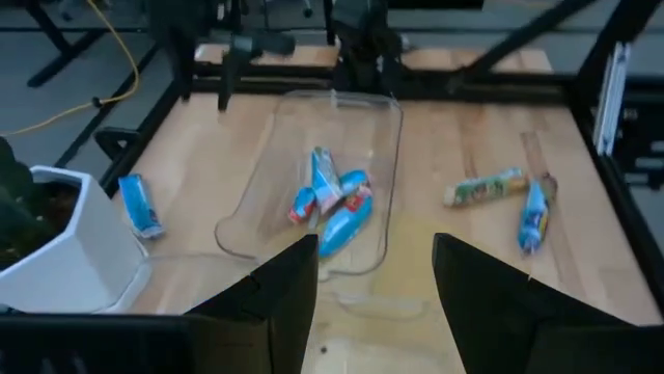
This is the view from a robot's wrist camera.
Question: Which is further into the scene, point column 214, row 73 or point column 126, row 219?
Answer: Point column 214, row 73

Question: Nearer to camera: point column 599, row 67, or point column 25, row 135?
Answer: Point column 599, row 67

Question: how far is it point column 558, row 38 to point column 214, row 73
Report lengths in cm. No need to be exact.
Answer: About 239 cm

